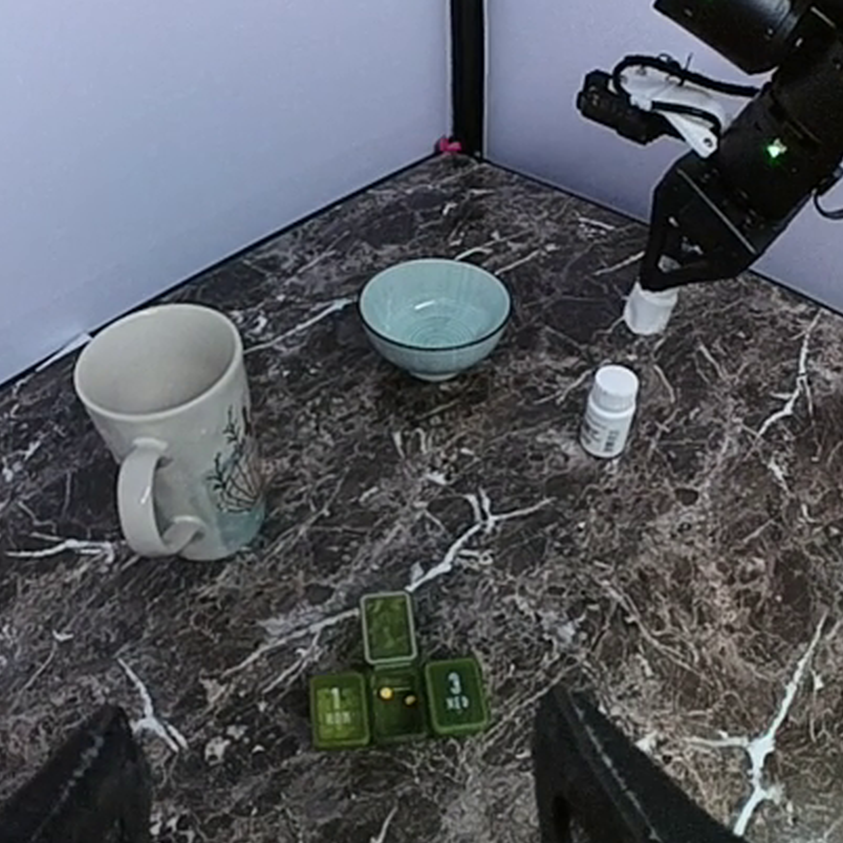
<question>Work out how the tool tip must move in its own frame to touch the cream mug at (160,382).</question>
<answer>Left by 0.101 meters, down by 0.096 meters, forward by 0.309 meters</answer>
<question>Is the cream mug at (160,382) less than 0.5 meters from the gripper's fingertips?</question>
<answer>Yes</answer>
